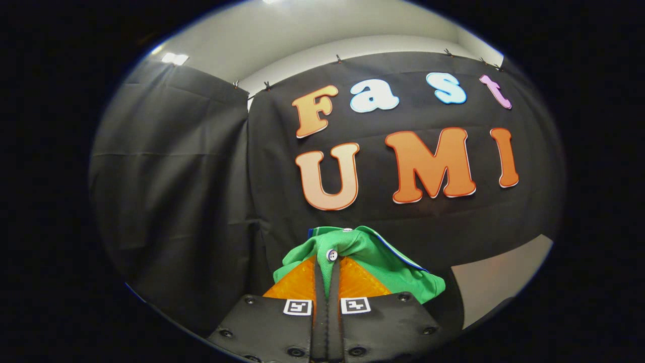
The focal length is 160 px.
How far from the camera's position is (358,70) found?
2.303 feet

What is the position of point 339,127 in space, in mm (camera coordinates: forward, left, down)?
(739, -61, -311)

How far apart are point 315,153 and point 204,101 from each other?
74.2cm

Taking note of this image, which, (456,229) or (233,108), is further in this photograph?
(233,108)

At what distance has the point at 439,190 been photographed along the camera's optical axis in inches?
21.71

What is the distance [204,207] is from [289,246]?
20.38 inches

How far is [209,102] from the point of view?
60.3 cm

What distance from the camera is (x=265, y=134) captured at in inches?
34.79

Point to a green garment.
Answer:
(373, 262)

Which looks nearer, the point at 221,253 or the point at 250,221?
the point at 221,253

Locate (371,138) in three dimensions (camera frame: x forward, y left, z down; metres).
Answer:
(0.675, -0.194, -0.230)

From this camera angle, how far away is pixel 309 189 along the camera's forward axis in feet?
2.621

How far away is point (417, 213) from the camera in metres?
0.590

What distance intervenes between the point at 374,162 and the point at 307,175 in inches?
13.26

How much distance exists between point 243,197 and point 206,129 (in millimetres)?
465

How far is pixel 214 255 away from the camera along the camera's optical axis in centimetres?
54.1

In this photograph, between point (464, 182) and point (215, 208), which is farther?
point (215, 208)

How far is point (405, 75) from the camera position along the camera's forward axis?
594 millimetres
